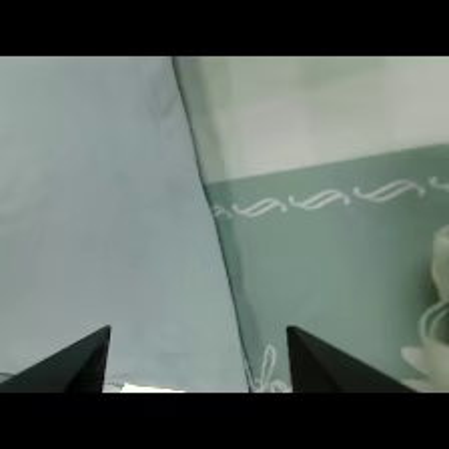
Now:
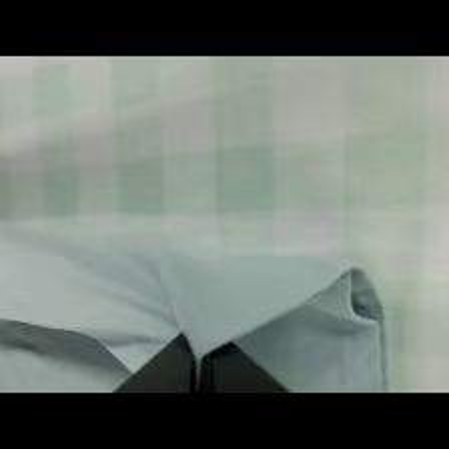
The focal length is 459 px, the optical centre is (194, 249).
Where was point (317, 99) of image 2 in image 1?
out of view
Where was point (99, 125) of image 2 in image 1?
out of view
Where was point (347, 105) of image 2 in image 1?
out of view
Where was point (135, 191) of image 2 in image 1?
out of view
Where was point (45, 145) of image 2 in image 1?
out of view
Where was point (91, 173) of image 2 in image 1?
out of view
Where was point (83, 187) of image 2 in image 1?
out of view
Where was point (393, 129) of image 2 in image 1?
out of view
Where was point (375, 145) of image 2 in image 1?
out of view
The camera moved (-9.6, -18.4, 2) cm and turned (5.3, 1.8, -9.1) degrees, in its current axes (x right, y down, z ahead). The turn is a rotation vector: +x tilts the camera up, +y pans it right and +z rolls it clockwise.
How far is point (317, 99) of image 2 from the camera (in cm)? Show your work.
Same point in image 1: out of view, so can't triangulate
Depth ≈ 24.5 cm
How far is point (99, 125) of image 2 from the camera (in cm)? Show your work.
Same point in image 1: out of view, so can't triangulate
Depth ≈ 32.7 cm
